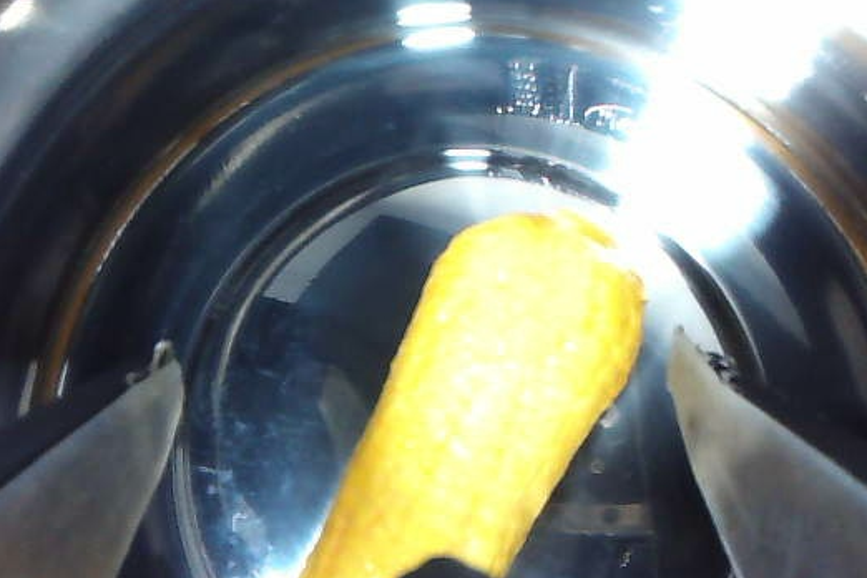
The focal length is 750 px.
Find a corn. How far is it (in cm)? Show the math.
Position in the image: (515, 354)
Edge pixels: (381, 396), (562, 474)
Size in pixels = √((562 − 381)² + (474 − 396)²) = 197 px
Real size ≈ 3.3 cm
Distance = focal length × real size / size in pixels = 750 × 3.3 / 197 = 12.6 cm
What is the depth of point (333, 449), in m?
0.180
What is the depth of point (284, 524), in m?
0.176
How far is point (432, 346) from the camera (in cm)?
12.5
